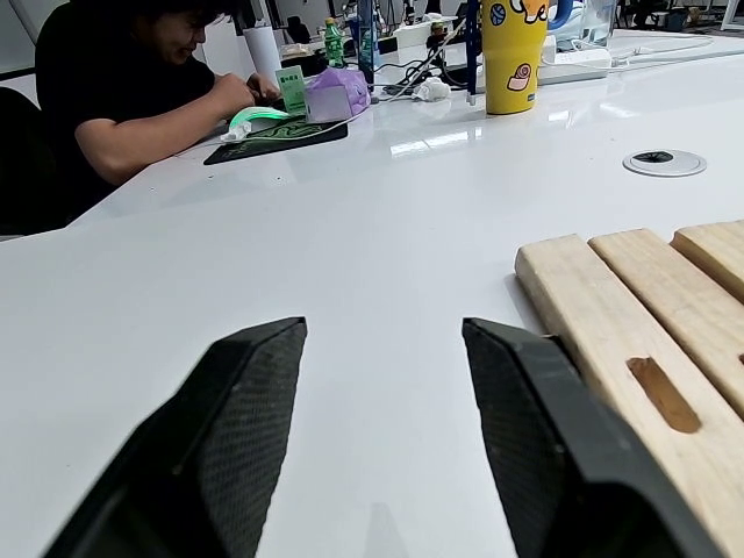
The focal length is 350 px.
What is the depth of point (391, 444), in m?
0.141
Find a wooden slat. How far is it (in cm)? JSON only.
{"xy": [629, 359], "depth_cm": 13.0}
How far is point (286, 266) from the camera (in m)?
0.270
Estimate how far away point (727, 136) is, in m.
0.315
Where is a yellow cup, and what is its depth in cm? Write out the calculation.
Pixel: (515, 23)
Edges: (484, 56), (539, 56)
Apparent size = 539 - 484 = 55 px
True size ≈ 7.1 cm
Distance from the camera = focal length × true size / apparent size = 350 × 7.1 / 55 = 45.2 cm
